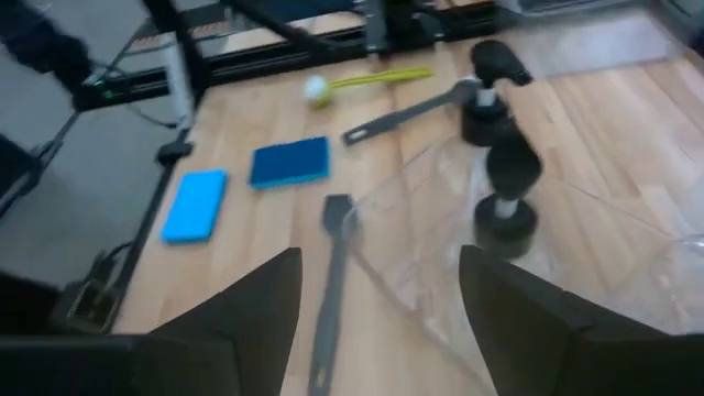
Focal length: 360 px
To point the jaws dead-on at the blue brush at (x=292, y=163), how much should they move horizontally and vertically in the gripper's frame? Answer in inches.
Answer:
left 3.4 inches, down 2.5 inches
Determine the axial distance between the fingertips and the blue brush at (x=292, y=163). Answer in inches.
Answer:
14.1 inches
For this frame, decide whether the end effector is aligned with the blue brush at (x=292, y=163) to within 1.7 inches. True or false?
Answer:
false
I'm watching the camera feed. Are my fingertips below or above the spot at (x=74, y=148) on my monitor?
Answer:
below
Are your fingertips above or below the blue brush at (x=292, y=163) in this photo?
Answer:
below
